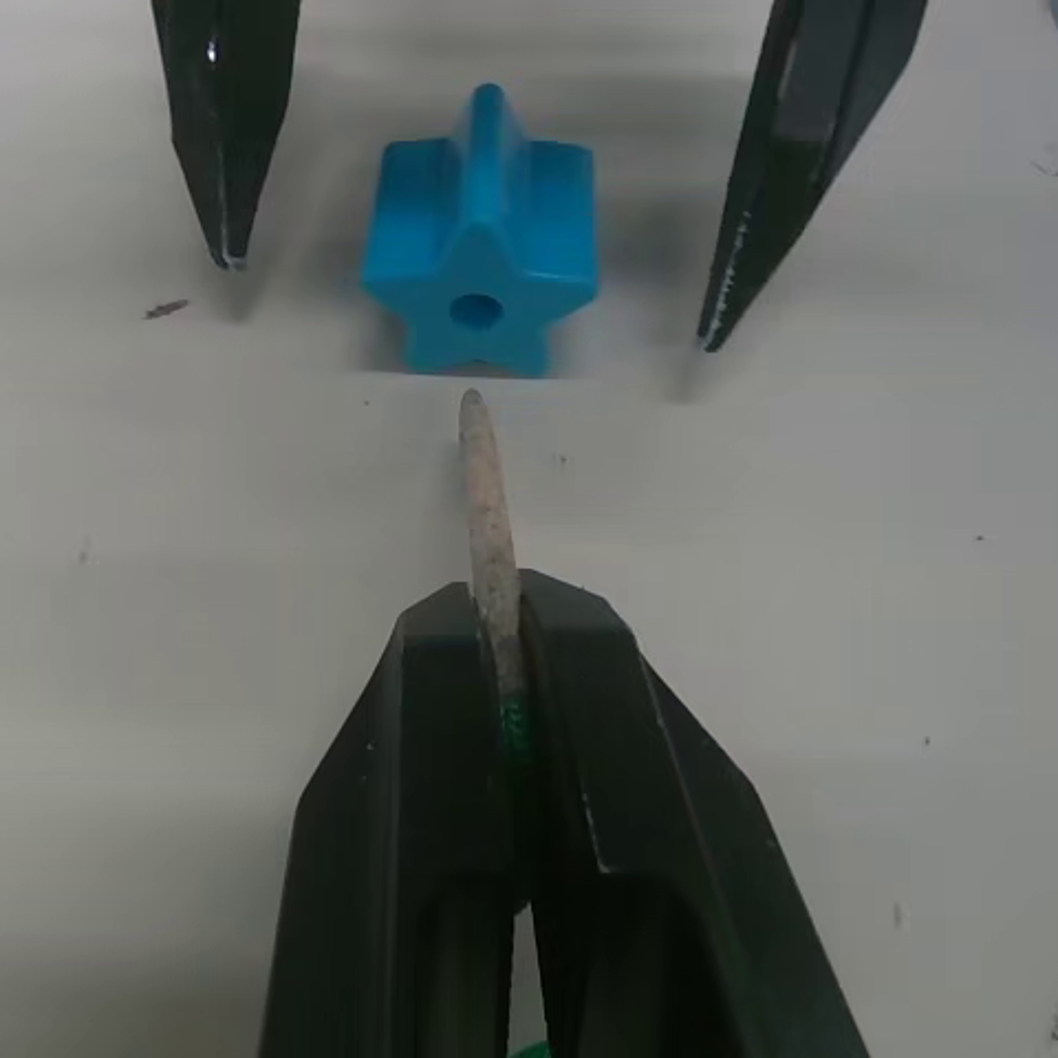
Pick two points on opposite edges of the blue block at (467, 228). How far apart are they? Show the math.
Real size ≈ 3.2 cm
Opposite edges: (369, 223), (595, 236)
Apparent size = √((595 − 369)² + (236 − 223)²) = 226 px
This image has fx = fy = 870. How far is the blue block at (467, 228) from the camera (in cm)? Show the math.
Depth = focal length × real size ÷ apparent size = 870 × 3.2 ÷ 226 = 12.3 cm
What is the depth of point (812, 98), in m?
0.11
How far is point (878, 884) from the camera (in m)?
0.10
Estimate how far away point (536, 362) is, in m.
0.13
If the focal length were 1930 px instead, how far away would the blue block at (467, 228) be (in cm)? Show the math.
Depth = focal length × real size ÷ apparent size = 1930 × 3.2 ÷ 226 = 27.3 cm
